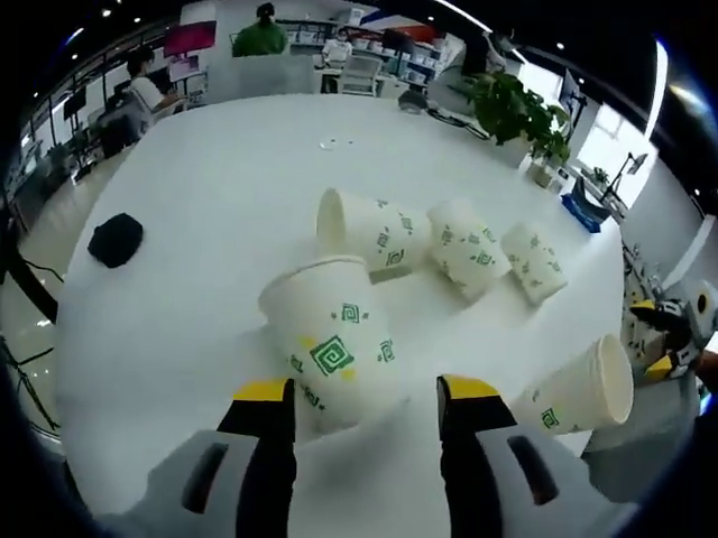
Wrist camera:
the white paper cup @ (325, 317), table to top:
3 inches
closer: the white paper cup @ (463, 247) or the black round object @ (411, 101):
the white paper cup
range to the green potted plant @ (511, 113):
18 inches
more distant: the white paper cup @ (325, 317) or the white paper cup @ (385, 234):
the white paper cup @ (385, 234)
